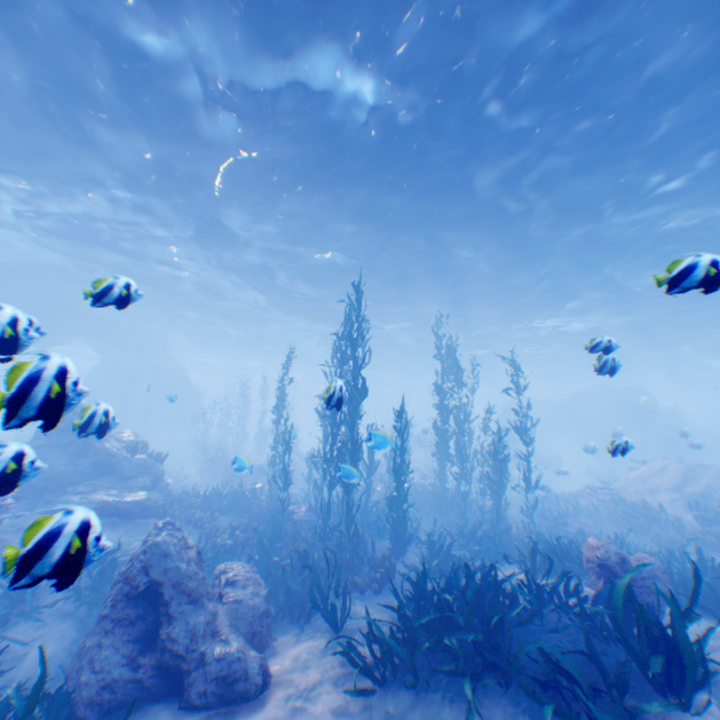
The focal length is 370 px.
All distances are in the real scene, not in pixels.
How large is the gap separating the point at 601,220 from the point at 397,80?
1028 cm

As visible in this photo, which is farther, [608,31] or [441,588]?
[608,31]

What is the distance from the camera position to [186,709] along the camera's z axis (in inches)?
187

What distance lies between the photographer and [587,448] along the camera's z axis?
1722 cm

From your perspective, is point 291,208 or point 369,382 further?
point 369,382

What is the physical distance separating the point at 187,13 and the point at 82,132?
20.0ft

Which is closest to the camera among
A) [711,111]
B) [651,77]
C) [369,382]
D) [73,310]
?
[651,77]

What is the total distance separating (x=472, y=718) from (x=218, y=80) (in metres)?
13.5

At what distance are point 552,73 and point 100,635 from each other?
14412 millimetres

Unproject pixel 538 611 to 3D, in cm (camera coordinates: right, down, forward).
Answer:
(277, 390, 570)

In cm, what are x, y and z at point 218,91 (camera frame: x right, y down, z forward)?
(-384, -728, 987)

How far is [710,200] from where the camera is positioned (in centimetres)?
1316

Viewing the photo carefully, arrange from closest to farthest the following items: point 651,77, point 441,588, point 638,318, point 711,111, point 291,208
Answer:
point 441,588 → point 651,77 → point 711,111 → point 291,208 → point 638,318

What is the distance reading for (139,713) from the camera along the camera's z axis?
4730 millimetres

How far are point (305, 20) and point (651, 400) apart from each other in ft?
130

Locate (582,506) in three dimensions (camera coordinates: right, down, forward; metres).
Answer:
(10.53, 6.94, 17.44)

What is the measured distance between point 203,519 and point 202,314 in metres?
21.2

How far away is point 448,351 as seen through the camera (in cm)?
1545

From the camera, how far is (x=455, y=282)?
21.2 metres

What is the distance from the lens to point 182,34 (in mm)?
8489

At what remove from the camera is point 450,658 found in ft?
16.3

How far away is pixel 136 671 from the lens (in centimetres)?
508

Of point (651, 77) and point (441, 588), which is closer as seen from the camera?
point (441, 588)
